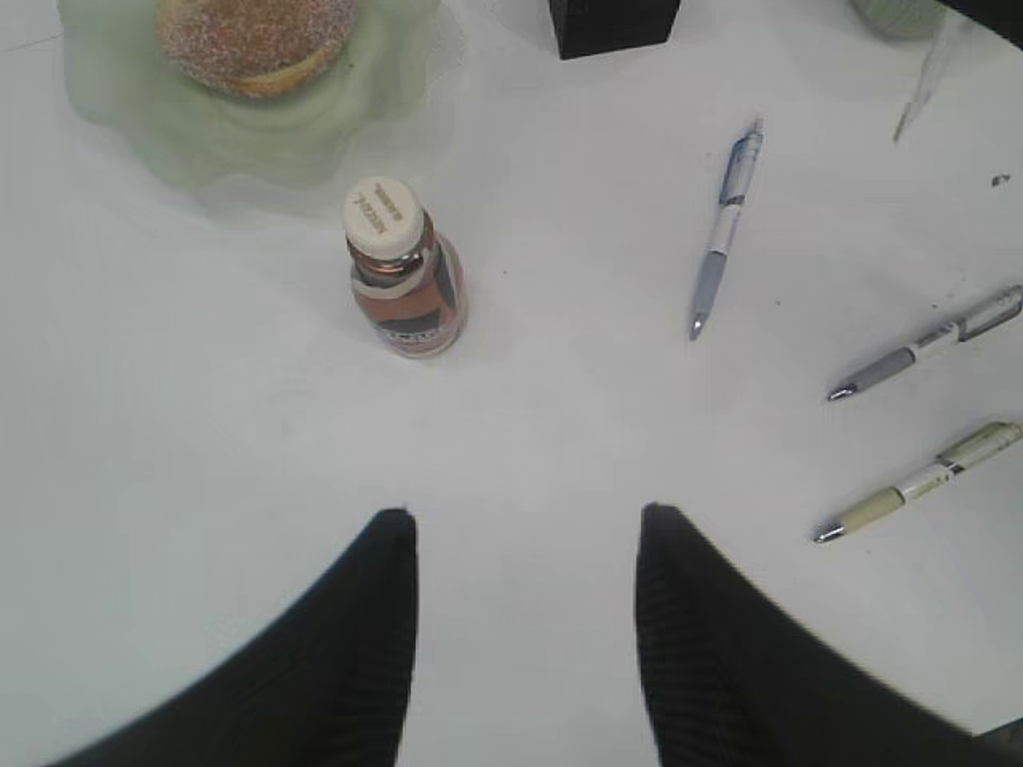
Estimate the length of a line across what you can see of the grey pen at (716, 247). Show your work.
True size: about 14.9 cm
Opposite edges: (690, 334), (756, 118)
Apparent size = sqrt((756 - 690)^2 + (334 - 118)^2) = 226 px
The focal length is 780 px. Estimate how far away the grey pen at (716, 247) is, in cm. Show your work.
Distance from the camera = focal length * true size / apparent size = 780 * 14.9 / 226 = 51.4 cm
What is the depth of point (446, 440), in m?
0.460
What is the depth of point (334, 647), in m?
0.080
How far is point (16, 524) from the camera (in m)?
0.447
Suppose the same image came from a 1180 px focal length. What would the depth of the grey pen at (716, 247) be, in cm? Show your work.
Distance from the camera = focal length * true size / apparent size = 1180 * 14.9 / 226 = 77.8 cm
